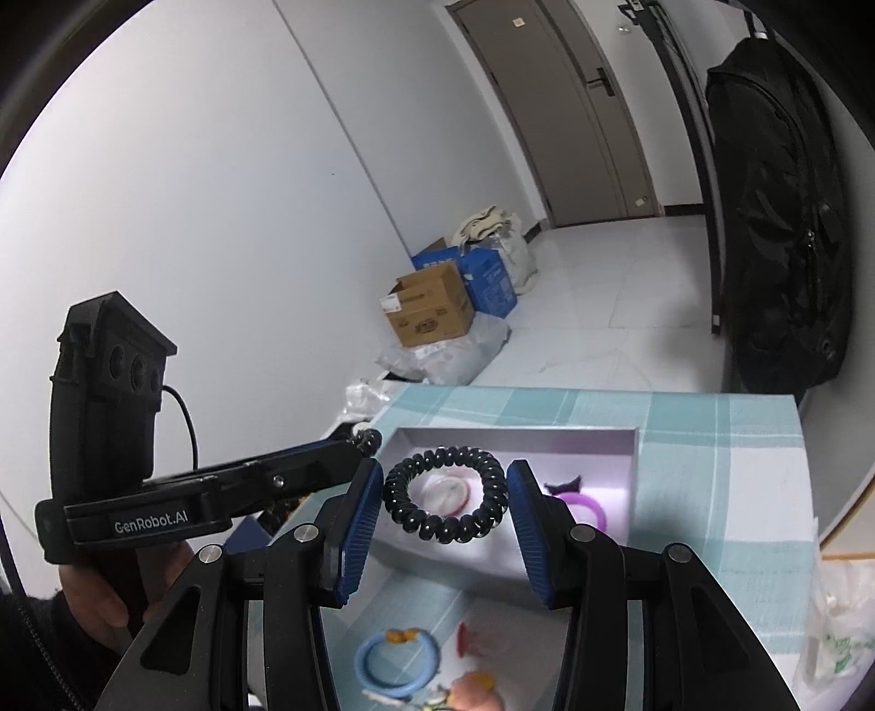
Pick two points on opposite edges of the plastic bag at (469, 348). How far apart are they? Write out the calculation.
Actual size ≈ 42.5 cm
Edge pixels: (400, 376), (508, 334)
Apparent size = √((508 − 400)² + (376 − 334)²) = 116 px
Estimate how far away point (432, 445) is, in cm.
26.4
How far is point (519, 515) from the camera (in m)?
0.098
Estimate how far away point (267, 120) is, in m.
0.778
